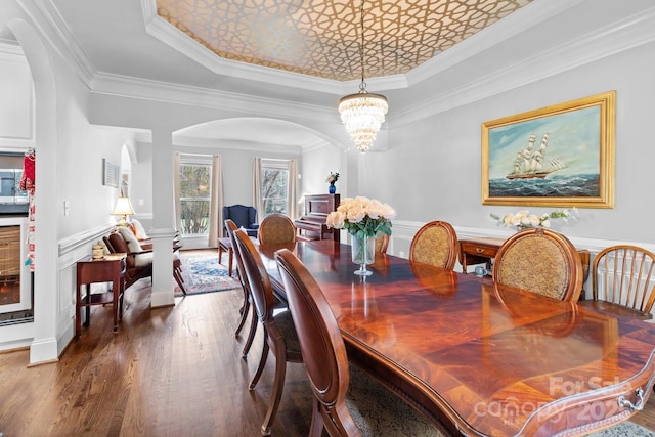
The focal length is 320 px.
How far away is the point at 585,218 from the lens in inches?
105

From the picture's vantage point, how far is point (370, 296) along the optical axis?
1520 millimetres

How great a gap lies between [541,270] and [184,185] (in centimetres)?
748

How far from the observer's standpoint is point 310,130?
4523mm

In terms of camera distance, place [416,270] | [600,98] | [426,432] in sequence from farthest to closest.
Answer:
[600,98] > [416,270] > [426,432]

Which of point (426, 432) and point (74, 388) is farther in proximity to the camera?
point (74, 388)

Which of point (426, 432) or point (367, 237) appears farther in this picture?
point (367, 237)

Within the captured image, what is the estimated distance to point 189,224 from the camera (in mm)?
7680

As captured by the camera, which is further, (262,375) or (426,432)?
(262,375)

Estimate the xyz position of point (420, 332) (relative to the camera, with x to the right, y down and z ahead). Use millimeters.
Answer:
(318, 390, 1107)

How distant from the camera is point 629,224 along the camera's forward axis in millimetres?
2420

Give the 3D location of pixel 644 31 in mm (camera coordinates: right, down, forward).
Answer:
(2268, -1341, 2307)

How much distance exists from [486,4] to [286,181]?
655 cm

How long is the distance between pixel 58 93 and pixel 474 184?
3962mm

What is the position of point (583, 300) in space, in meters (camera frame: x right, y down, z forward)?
(1.99, 0.64, 2.51)

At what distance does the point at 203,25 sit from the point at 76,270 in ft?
8.21

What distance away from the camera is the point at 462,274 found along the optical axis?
6.35ft

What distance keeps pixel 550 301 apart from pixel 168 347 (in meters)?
2.72

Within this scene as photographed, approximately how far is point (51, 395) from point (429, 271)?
98.0 inches

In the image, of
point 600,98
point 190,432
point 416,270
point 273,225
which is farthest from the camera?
point 273,225

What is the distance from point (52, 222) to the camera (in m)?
2.45

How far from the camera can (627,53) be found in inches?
95.3

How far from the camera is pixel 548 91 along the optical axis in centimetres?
293
